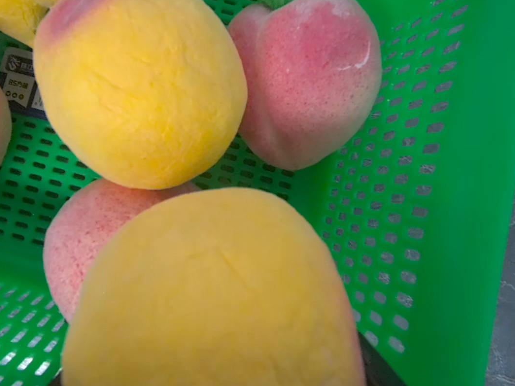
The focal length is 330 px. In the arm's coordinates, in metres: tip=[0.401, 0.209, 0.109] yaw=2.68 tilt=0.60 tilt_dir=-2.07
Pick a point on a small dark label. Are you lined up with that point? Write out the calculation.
Small dark label: pixel (19, 82)
Where the gripper would land, going straight down: (219, 284)
Error right in the image ≈ -0.117 m
Error up in the image ≈ 0.108 m
Image right, in the arm's axes = (cos(yaw), sin(yaw)) = (cos(2.68), sin(2.68)) = (-0.895, 0.445)
Image up, in the arm's axes = (-sin(yaw), cos(yaw)) = (-0.445, -0.895)
Move = error right × image right + error up × image up = -0.117 × (-0.895, 0.445) + 0.108 × (-0.445, -0.895) = (0.057, -0.149) m
New position = tip + move = (0.401, 0.209) + (0.057, -0.149) = (0.458, 0.060) m
Distance to move = √(0.057² + (-0.149)²) = 0.160 m
Lined up (within 0.02 m)? 0.160 ≥ 0.02, so no
